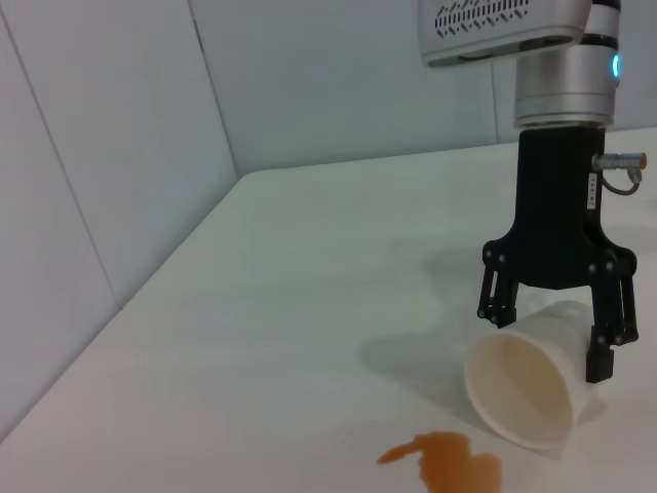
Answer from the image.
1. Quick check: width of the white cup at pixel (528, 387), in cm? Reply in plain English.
The span of the white cup at pixel (528, 387) from edge to edge is 7 centimeters.
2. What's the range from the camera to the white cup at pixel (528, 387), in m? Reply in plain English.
The white cup at pixel (528, 387) sits 0.38 meters from the camera.
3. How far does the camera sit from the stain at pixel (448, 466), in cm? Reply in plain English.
The stain at pixel (448, 466) sits 37 centimeters from the camera.
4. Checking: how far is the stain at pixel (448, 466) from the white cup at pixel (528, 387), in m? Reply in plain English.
The white cup at pixel (528, 387) lies at a distance from the stain at pixel (448, 466) of about 0.07 meters.
